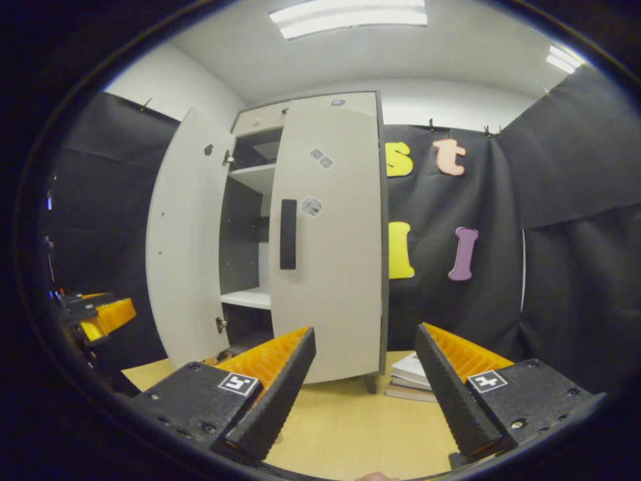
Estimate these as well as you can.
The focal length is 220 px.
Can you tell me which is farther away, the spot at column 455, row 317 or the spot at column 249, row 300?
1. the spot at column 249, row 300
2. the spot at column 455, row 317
2. the spot at column 455, row 317
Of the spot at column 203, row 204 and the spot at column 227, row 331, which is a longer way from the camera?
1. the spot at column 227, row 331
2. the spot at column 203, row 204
1. the spot at column 227, row 331
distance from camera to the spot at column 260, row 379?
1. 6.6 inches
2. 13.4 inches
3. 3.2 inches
3. 3.2 inches
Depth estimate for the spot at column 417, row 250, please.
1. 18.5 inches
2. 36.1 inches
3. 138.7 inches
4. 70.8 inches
2. 36.1 inches
